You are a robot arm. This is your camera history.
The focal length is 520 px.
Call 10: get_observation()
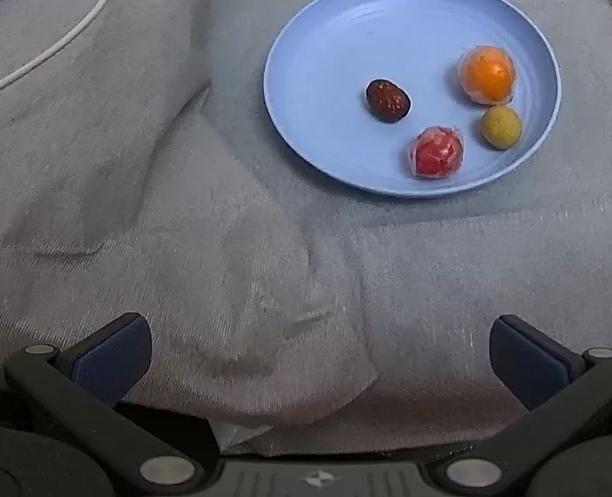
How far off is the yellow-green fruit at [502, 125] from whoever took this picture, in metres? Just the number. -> 0.293
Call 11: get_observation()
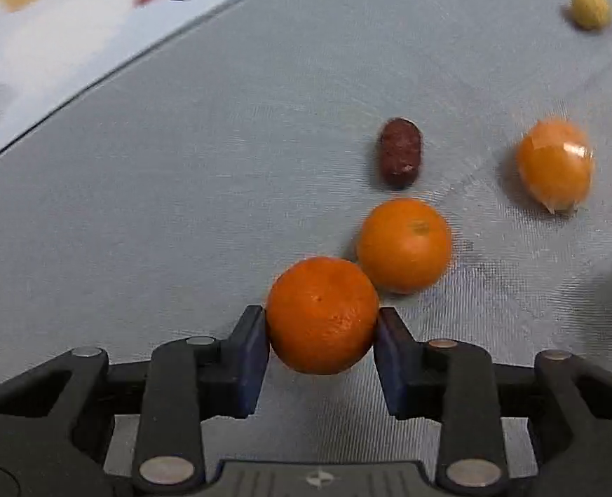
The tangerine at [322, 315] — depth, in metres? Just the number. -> 0.138
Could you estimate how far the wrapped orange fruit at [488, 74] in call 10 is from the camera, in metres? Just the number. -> 0.296
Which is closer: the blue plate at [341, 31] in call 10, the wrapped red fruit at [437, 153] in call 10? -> wrapped red fruit
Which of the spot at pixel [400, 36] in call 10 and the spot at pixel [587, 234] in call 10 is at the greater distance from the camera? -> spot at pixel [400, 36] in call 10
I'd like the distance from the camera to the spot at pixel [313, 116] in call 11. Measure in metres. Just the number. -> 0.255
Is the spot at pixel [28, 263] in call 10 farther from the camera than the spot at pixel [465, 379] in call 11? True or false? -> true
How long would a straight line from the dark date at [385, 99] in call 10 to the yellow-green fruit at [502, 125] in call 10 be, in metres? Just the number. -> 0.075
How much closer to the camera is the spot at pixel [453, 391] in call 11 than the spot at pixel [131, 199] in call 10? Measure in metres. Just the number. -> 0.169
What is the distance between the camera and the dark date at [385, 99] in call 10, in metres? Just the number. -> 0.315
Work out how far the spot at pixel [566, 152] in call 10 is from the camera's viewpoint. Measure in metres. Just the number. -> 0.297
